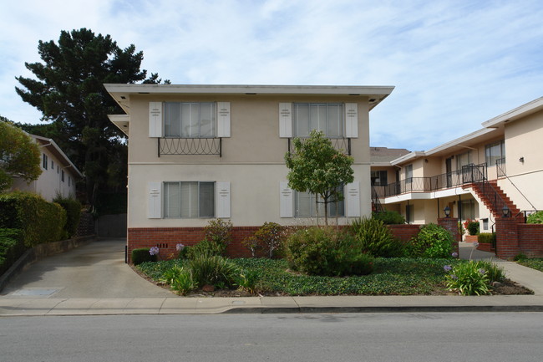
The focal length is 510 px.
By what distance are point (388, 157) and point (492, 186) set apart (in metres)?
15.2

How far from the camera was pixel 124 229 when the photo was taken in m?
36.2

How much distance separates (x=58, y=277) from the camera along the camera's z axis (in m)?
15.1

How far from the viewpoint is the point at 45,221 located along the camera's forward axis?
19.0 metres

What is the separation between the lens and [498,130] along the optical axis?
25.0 meters

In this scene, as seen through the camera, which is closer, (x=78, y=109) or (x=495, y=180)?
(x=495, y=180)

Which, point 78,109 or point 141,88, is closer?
point 141,88

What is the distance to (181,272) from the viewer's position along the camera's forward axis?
44.7ft

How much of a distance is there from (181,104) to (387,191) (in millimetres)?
22536

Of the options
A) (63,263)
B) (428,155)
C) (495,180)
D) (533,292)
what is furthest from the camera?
(428,155)

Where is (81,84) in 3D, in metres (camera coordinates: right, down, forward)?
(-12.81, -6.47, 34.50)

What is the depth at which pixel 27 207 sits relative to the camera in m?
17.0

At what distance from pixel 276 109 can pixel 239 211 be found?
400 cm

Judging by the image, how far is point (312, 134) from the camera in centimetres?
1619

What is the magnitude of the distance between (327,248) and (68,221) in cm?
1484

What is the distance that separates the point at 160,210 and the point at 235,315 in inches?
312

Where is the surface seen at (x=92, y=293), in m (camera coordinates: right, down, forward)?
(-4.70, 2.94, 13.43)

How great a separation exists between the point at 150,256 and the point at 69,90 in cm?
2126

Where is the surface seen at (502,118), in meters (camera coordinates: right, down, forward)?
(10.35, -2.81, 22.95)

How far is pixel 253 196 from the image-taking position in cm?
1852

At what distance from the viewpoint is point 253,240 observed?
17828 mm

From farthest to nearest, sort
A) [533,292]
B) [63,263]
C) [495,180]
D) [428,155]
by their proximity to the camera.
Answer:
[428,155]
[495,180]
[63,263]
[533,292]

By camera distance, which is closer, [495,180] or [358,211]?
[358,211]
